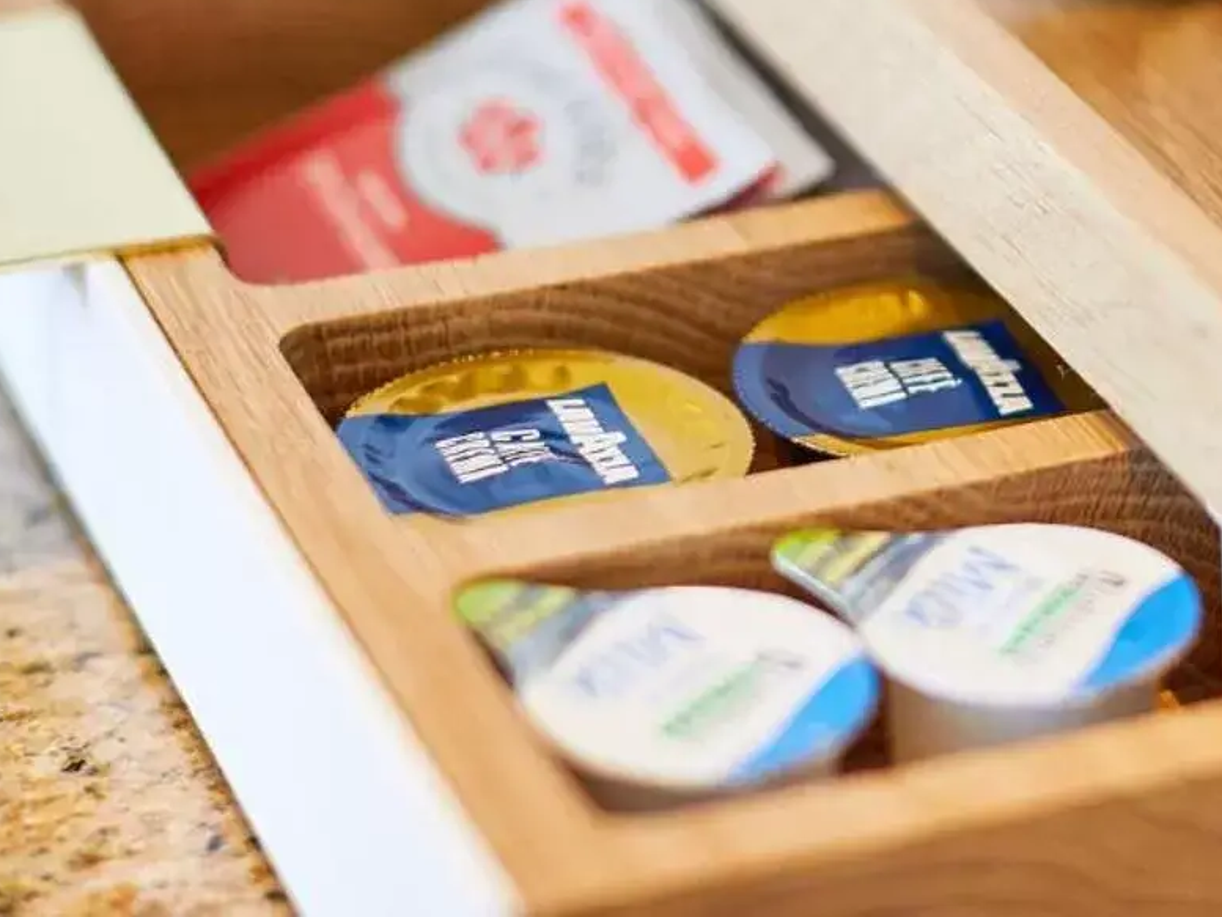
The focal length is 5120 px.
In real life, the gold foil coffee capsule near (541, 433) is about forty-seven millimetres long.
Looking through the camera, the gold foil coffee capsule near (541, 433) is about five hundred eighty-one millimetres away.
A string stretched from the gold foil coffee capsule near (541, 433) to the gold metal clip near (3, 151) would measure eighty-three millimetres.
